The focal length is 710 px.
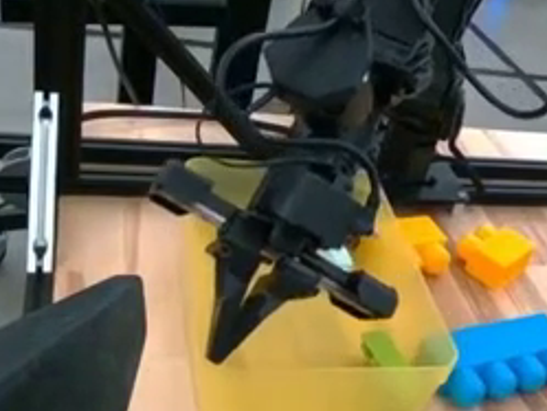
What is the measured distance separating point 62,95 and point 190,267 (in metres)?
0.182

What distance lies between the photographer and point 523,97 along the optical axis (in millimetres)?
3273

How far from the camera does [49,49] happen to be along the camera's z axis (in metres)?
0.601

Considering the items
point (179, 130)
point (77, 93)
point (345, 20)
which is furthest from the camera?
point (179, 130)

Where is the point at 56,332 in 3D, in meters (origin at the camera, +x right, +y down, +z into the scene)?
(-0.025, 0.015, 0.086)

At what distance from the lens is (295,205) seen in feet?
1.444

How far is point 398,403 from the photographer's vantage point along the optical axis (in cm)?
52.2

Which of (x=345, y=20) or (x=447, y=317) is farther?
(x=447, y=317)

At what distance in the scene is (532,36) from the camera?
395.8 centimetres

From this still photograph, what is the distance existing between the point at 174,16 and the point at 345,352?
612 mm

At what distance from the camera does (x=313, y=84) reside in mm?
438

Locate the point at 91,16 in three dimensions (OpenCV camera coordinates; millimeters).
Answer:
(-150, -158, 608)

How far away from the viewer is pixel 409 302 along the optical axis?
570 millimetres

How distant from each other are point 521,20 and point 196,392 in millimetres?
4136

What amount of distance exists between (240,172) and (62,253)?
0.573 ft

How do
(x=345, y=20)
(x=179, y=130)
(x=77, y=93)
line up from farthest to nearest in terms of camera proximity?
(x=179, y=130), (x=77, y=93), (x=345, y=20)

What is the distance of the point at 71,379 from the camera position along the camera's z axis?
0.087 meters

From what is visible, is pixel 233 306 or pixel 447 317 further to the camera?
pixel 447 317

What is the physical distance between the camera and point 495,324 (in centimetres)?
59.9

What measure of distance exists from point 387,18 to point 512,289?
1.048ft

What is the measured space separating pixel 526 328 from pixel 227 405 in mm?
271

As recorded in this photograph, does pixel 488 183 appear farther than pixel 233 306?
Yes

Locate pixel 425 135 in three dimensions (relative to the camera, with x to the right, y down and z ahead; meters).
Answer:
(0.160, -0.074, 0.735)
